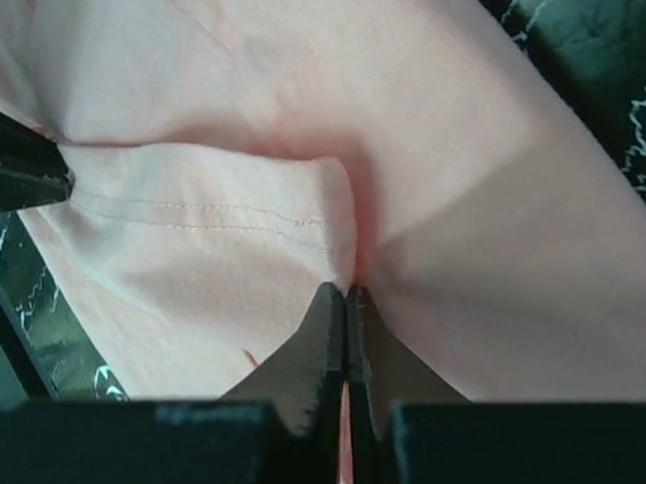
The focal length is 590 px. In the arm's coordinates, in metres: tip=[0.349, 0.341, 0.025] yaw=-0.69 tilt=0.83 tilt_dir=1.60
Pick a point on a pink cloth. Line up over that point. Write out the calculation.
Pink cloth: pixel (284, 107)
Going straight down, the gripper lands at: (365, 284)
Gap right in the picture ≈ -0.024 m
Gap up in the picture ≈ 0.045 m
Picture right, in the arm's axes = (cos(yaw), sin(yaw)) = (cos(-0.69), sin(-0.69)) = (0.771, -0.637)
Picture up, in the arm's axes = (-sin(yaw), cos(yaw)) = (0.637, 0.771)
Move = gap right × picture right + gap up × picture up = -0.024 × (0.771, -0.637) + 0.045 × (0.637, 0.771) = (0.010, 0.050) m
New position = tip + move = (0.349, 0.341) + (0.010, 0.050) = (0.359, 0.391) m
Length of the move = √(0.010² + 0.050²) = 0.051 m
Already lined up (within 0.02 m)? 0.051 ≥ 0.02, so no
